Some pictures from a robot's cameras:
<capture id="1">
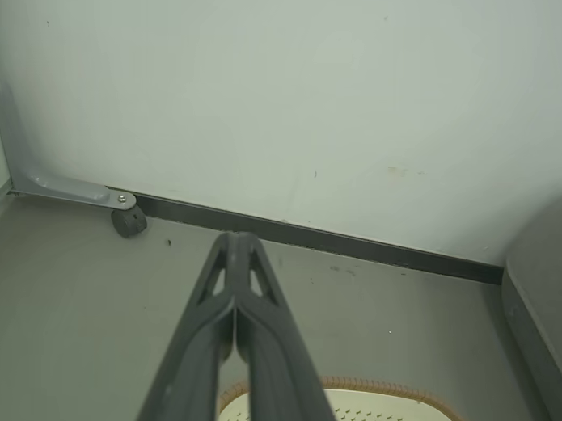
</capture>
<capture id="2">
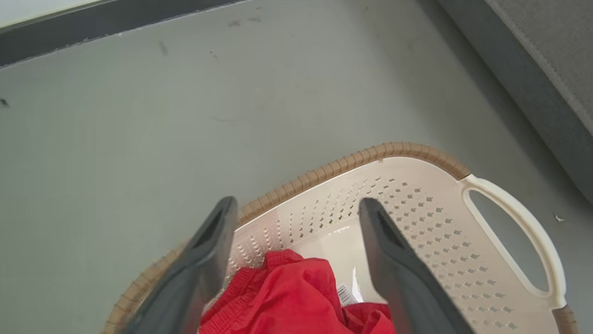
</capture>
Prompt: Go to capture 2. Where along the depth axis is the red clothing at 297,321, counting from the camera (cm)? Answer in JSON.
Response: {"estimate_cm": 23.4}

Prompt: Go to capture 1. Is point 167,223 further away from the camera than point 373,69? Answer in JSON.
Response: {"estimate": true}

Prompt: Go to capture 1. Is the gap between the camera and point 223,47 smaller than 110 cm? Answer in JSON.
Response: {"estimate": true}

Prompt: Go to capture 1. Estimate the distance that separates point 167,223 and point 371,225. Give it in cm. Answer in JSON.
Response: {"estimate_cm": 38.1}

